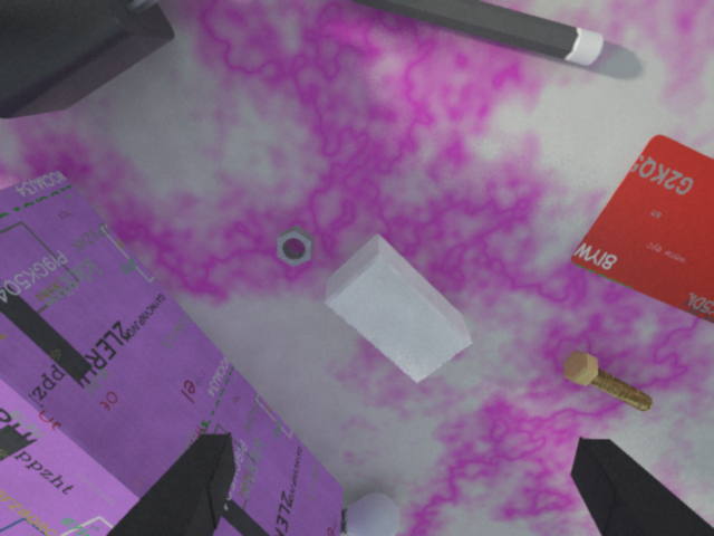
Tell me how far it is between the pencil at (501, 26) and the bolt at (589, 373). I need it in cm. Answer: I get 13.6 cm.
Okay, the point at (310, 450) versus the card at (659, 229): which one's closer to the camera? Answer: The card at (659, 229) is in front.
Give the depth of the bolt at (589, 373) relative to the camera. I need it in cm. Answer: About 18.7 cm.
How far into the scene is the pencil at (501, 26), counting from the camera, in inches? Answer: Somewhere near 5.5 in.
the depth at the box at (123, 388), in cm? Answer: Roughly 14.5 cm.
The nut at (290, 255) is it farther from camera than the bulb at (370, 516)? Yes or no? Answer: No
